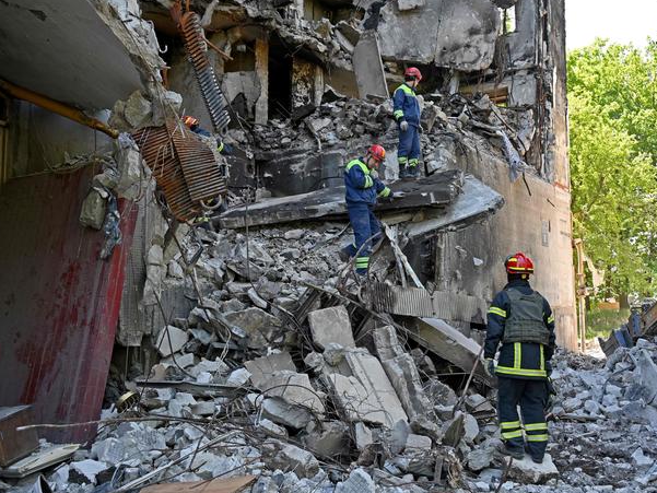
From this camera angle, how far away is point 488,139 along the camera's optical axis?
1157cm

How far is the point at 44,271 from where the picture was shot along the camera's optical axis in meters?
4.35

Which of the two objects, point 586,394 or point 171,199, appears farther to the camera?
point 586,394

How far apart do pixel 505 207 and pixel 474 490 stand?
307 inches

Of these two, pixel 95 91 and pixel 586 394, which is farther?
pixel 586 394

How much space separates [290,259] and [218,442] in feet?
12.5

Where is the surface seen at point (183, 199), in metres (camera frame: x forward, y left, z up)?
(4.79, 1.06, 0.34)

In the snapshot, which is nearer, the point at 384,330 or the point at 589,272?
the point at 384,330

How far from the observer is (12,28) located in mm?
4173

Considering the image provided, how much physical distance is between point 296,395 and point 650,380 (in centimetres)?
370

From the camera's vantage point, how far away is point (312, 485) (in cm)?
375

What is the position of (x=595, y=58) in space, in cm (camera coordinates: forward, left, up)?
(2823, -1156, 815)

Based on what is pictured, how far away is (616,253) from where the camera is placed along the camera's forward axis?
72.8 ft

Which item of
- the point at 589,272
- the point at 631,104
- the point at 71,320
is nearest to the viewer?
the point at 71,320

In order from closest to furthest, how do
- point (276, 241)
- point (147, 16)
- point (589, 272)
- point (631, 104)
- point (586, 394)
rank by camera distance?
point (586, 394) → point (276, 241) → point (147, 16) → point (589, 272) → point (631, 104)

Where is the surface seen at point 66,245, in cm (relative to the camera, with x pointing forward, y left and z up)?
(437, 174, 1)

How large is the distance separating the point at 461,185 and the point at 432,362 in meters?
2.64

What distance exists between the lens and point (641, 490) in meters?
4.31

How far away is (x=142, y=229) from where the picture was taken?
4953mm

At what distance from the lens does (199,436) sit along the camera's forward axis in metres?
4.10

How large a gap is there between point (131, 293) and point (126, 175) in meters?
0.96

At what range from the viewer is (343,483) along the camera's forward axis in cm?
360

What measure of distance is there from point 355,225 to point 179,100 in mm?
3210
